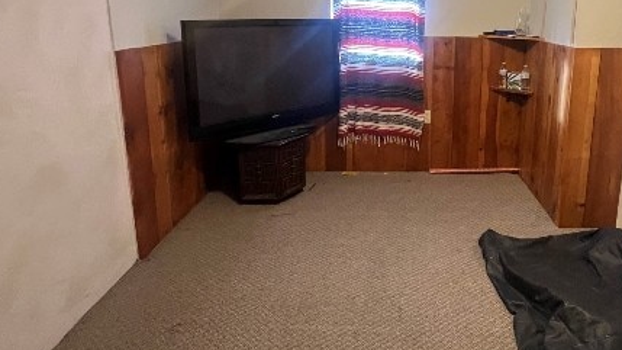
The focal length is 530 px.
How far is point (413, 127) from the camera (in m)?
3.485
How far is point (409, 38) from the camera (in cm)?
340.1
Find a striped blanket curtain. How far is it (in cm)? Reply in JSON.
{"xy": [379, 21], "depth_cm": 338.1}
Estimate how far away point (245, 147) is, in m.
3.010
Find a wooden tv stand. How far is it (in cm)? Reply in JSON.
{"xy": [266, 166], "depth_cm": 306.6}
